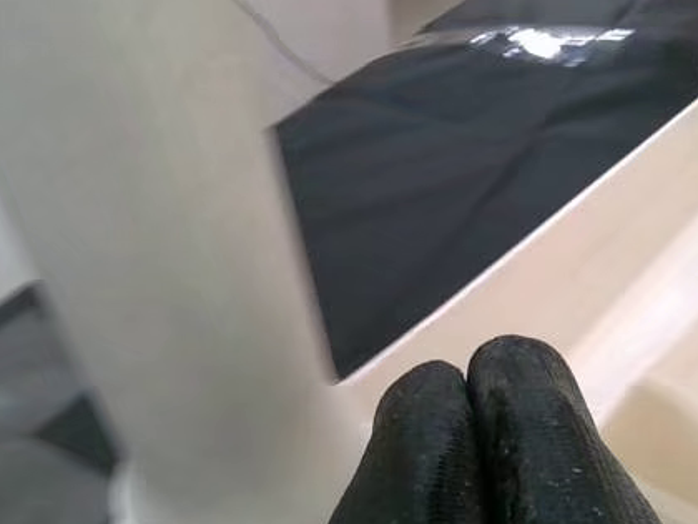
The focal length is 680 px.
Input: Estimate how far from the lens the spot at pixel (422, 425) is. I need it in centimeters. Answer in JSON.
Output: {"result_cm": 7.2}
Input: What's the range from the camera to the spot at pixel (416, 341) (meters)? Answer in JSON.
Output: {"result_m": 0.188}
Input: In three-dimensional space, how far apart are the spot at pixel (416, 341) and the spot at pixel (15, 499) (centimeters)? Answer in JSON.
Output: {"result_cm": 14.9}
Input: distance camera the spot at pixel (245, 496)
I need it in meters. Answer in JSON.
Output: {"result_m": 0.134}
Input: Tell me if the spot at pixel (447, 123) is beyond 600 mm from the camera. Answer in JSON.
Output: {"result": false}
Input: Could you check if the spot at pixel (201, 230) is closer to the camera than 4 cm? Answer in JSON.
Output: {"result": false}
